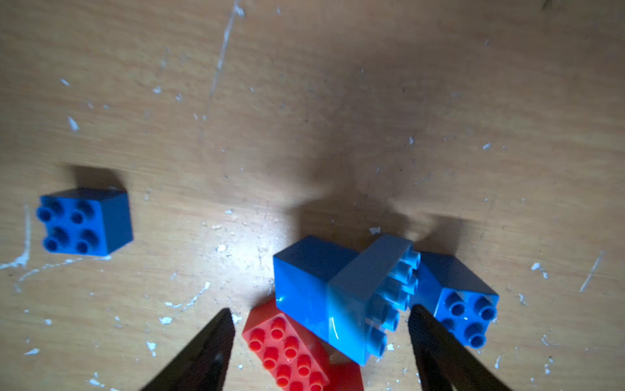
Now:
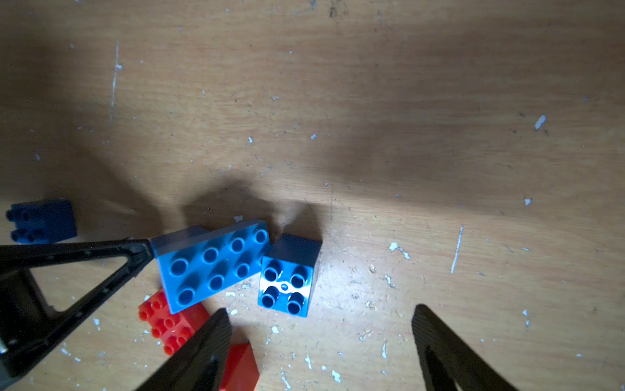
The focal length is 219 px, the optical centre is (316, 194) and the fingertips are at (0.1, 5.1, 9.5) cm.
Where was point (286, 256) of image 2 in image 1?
[470, 286]
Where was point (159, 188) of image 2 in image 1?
[275, 187]
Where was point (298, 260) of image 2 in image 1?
[482, 289]
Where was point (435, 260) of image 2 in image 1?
[569, 280]
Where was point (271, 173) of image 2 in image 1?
[426, 182]
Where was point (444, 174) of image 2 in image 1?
[603, 200]
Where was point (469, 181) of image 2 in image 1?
[622, 208]
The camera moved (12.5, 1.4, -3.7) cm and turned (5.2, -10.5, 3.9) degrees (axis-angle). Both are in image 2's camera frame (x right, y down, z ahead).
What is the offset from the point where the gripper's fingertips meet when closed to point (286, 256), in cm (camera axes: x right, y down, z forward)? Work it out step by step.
Same point in image 1: (470, 286)
Lens distortion: small
Corrected for the turn = (470, 286) rotated by (-5.2, 10.5, -3.9) degrees = (558, 315)
Disparity in x = 558 - 286 = 272 px
Pixels from centre = 558 - 316 = 242 px
Depth = (focal length * move right - pixels from centre * move ahead) / disparity = (219 * 12.5 - 242 * (-3.7)) / 272 = (2737.5 - (-895.4)) / 272 = 3632.9 / 272 = 13.4 cm
Right of the camera ≈ -1.8 cm
Down from the camera ≈ 3.5 cm
Offset = (right, down, depth) - fingertips = (-1.8, 3.5, 13.4) - (0.1, 5.1, 9.5) = (-1.9, -1.6, 3.9) cm
Between the fingers? no
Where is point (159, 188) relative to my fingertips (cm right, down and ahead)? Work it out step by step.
Same point in image 1: (275, 187)
Lens distortion: small
Corrected for the turn = (275, 187) rotated by (-5.2, 10.5, -3.9) degrees = (316, 208)
Disparity in x = 316 - 159 = 157 px
Pixels from centre = 316 - 316 = 0 px
Depth = (focal length * move right - pixels from centre * move ahead) / disparity = (219 * 12.5 - 0 * (-3.7)) / 157 = (2737.5 - 0) / 157 = 2737.5 / 157 = 17.4 cm
Right of the camera = (x - centre x) * depth / focal length = (159 - 316) * 17.4 / 219 = -12.5 cm
Down from the camera = (y - centre y) * depth / focal length = (188 - 194) * 17.4 / 219 = -0.5 cm
Offset = (right, down, depth) - fingertips = (-12.5, -0.5, 17.4) - (0.1, 5.1, 9.5) = (-12.6, -5.6, 7.9) cm
Between the fingers? no
